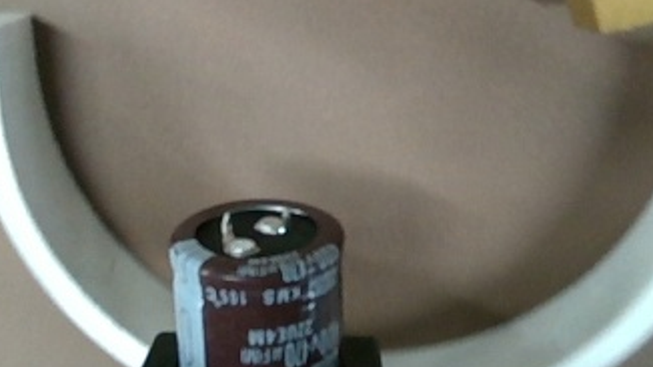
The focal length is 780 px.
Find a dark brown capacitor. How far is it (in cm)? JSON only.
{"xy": [257, 347], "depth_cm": 12.9}
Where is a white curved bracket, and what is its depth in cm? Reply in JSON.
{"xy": [49, 227], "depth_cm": 17.7}
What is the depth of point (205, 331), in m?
0.13
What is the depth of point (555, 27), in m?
0.17
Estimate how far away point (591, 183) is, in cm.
17.6
